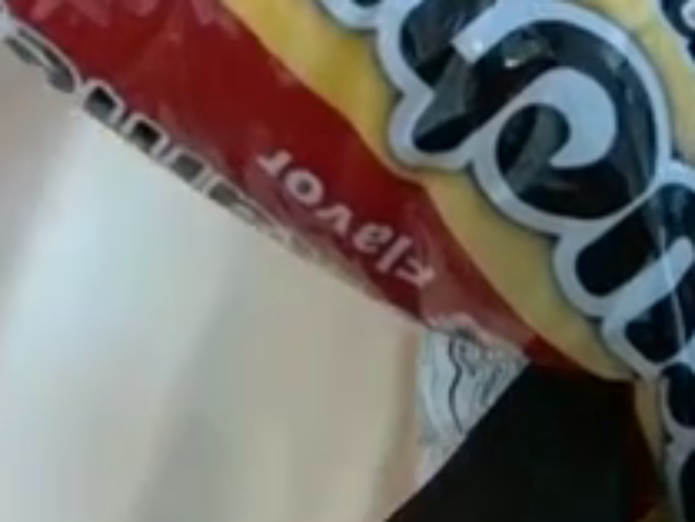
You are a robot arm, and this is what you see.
which is deeper the point at x=187, y=440 or the point at x=470, y=78
point at x=187, y=440

how far apart the point at x=211, y=177 and the point at x=4, y=28
Report lengths in cm.
1.7

Quick check: how far is the point at x=8, y=413 from the point at x=470, y=78 (cm)?
21.7

how far the point at x=187, y=440 from the point at x=550, y=470
Report lengths in cm.
20.8

Is the point at x=8, y=413 at a shallower depth than the point at x=4, y=28? Yes or no?
no

What distance is the point at x=550, y=470 from the camera at (cm)?
7.1

Work out how far the point at x=211, y=177 is from the camera's viewpoint. Report lengths in cm.
7.9

How far into the scene is the point at x=264, y=151, counting from the camera (cm)?
7.5

